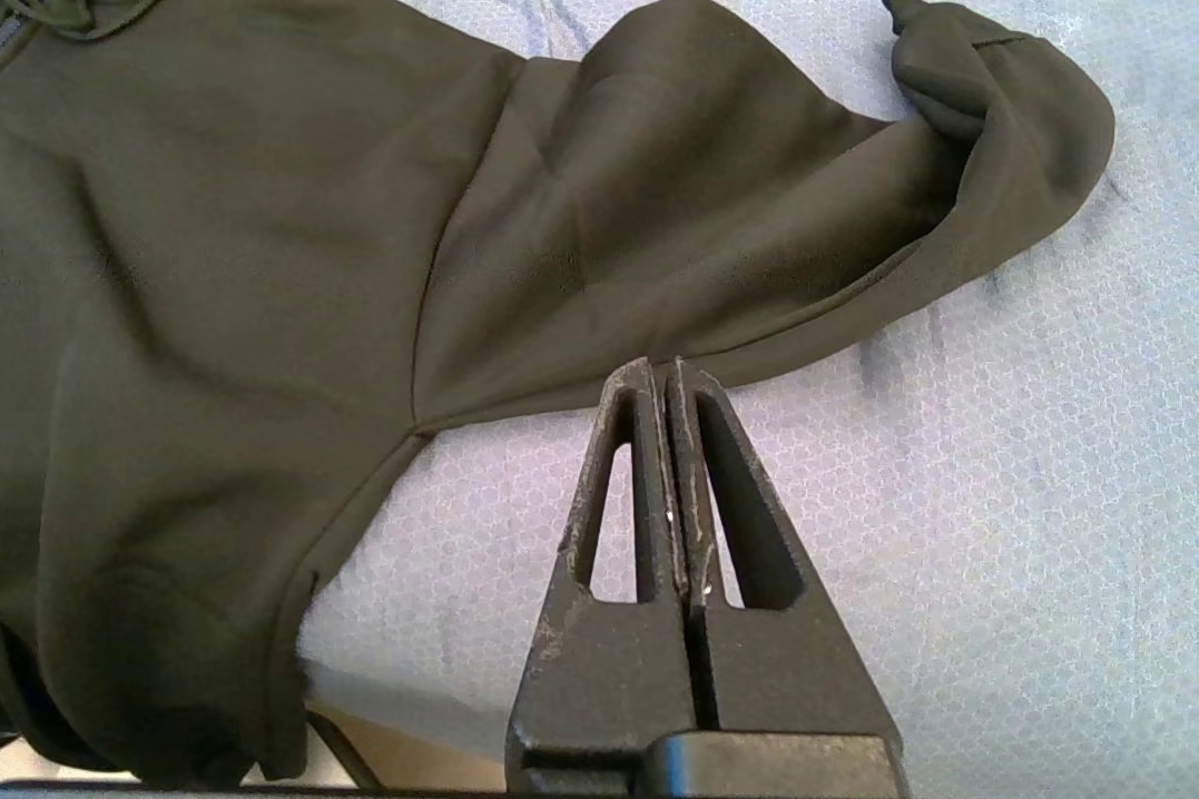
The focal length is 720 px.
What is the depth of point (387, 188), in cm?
35.3
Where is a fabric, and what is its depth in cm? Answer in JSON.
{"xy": [288, 235], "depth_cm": 34.5}
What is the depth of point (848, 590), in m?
0.309
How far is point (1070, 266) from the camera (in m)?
0.375
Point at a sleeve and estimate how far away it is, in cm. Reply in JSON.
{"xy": [709, 220], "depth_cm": 35.4}
